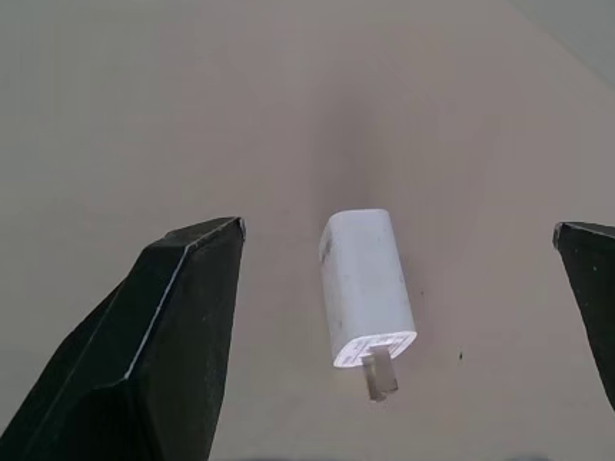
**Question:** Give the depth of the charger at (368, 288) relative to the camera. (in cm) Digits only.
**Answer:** 18.9

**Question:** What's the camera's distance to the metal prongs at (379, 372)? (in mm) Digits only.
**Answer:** 195

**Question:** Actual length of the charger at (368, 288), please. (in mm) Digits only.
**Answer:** 66

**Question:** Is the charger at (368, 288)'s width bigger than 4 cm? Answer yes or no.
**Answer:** no

